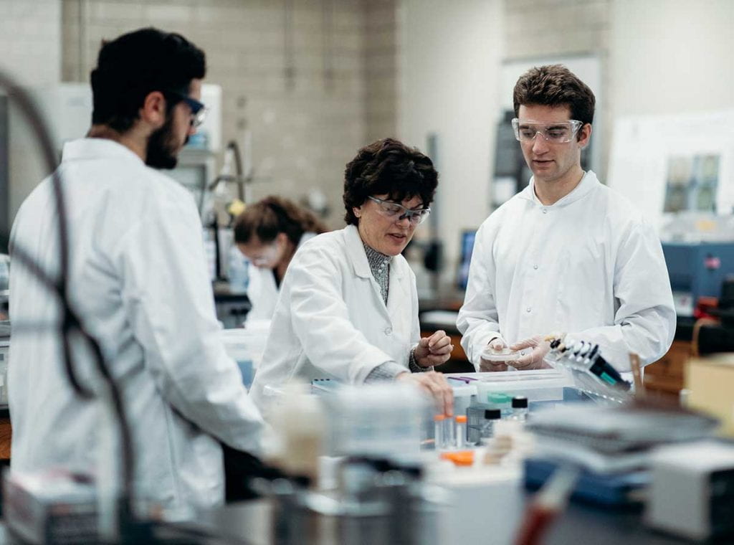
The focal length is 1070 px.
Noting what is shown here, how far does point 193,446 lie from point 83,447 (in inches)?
8.0

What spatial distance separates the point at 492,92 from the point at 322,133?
1535mm

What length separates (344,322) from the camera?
2445 mm

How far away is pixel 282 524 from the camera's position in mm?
1455

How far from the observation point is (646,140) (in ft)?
20.0

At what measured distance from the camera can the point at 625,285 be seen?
279cm

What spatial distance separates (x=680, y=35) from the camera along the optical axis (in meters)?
6.07

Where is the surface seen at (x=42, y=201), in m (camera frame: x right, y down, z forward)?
(-0.61, -0.13, 2.00)

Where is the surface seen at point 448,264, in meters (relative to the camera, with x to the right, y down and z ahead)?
(0.57, -0.05, 7.56)

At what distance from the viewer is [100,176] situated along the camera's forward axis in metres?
1.91

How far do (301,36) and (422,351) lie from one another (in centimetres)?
582

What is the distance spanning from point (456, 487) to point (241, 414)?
0.43 metres

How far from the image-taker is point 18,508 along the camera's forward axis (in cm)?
149

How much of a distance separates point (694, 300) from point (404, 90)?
340 centimetres

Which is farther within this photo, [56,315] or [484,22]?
[484,22]

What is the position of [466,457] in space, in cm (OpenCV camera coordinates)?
(19, 36, 210)

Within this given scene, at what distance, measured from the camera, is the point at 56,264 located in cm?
188

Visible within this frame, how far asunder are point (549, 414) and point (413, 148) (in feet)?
3.93

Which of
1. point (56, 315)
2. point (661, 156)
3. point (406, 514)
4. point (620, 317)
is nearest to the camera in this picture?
point (406, 514)

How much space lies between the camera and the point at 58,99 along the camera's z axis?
647cm

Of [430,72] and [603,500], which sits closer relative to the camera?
[603,500]

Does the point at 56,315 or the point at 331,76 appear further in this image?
the point at 331,76

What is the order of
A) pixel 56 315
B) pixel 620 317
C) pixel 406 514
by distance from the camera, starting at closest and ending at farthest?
1. pixel 406 514
2. pixel 56 315
3. pixel 620 317
